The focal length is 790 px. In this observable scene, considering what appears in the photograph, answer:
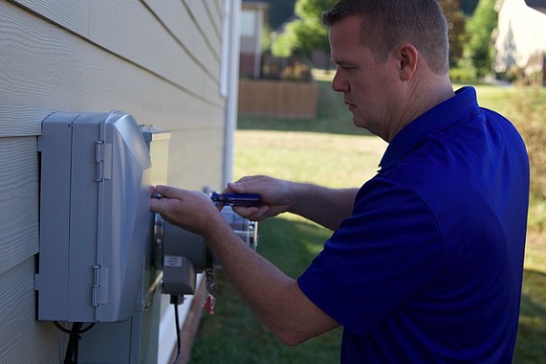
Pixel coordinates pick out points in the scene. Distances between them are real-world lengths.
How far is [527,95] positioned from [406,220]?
33.3ft

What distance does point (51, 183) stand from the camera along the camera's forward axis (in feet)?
5.14

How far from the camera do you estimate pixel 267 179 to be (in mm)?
2245

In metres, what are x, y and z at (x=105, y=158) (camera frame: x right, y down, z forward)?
(-0.33, -0.05, 1.55)

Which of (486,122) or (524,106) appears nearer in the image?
(486,122)

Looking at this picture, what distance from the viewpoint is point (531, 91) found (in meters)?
11.0

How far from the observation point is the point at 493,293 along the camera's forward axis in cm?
171

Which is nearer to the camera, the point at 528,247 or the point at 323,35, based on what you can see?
the point at 528,247

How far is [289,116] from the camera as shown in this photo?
90.4 feet

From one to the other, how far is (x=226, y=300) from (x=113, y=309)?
5018mm

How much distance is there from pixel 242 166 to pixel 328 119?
1092 centimetres

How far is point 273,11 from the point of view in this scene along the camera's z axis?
45040mm

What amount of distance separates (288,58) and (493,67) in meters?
19.9

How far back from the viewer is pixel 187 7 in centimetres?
430

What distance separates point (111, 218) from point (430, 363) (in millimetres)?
738

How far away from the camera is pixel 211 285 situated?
1.97 m

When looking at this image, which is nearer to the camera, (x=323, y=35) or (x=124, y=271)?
(x=124, y=271)

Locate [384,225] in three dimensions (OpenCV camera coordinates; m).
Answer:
(0.22, 0.09, 1.58)

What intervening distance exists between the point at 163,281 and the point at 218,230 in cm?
28

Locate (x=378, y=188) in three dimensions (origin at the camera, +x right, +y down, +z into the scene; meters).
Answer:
(0.22, 0.01, 1.65)

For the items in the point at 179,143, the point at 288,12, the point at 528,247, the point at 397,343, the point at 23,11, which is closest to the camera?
the point at 23,11

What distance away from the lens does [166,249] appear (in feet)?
6.12

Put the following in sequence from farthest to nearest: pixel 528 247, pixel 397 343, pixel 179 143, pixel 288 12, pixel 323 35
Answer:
pixel 288 12, pixel 323 35, pixel 528 247, pixel 179 143, pixel 397 343
